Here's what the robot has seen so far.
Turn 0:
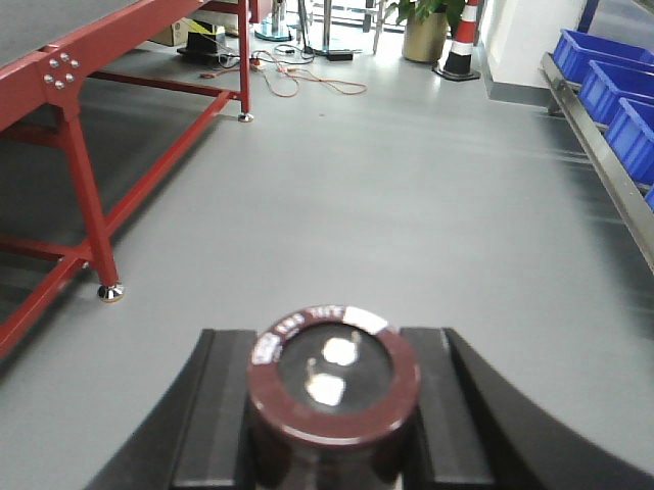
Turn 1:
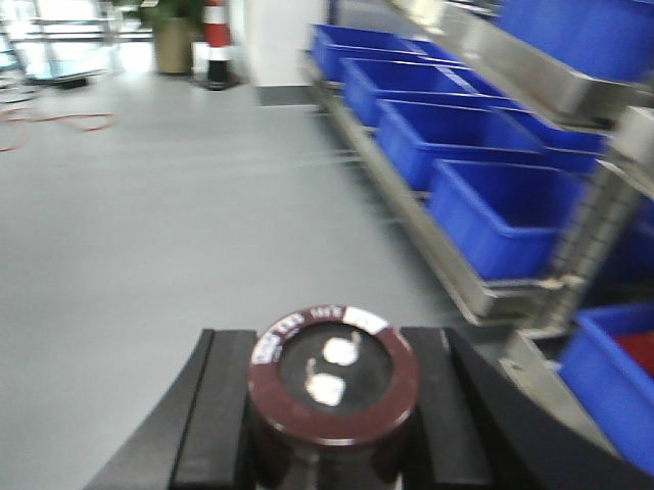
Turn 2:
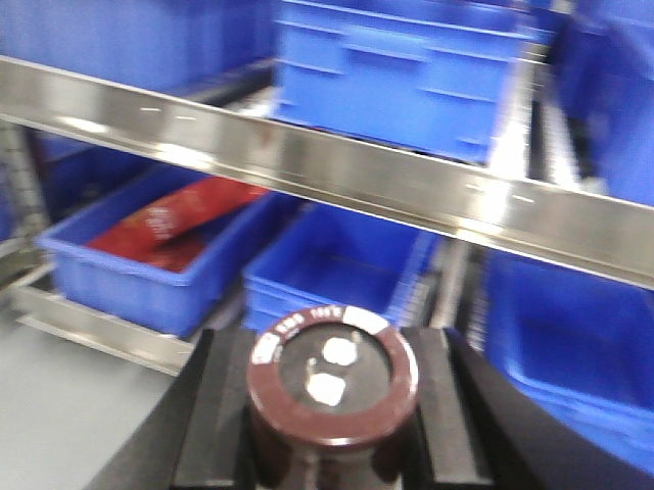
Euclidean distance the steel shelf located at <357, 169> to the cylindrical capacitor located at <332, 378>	0.57 m
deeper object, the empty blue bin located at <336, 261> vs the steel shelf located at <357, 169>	the empty blue bin
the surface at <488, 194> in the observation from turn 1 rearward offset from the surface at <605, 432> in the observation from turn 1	0.58 m
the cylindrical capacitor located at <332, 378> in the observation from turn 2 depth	0.09 m
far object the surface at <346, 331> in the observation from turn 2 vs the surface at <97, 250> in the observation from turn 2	the surface at <97, 250> in the observation from turn 2
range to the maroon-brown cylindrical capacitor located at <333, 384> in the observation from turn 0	0.09 m
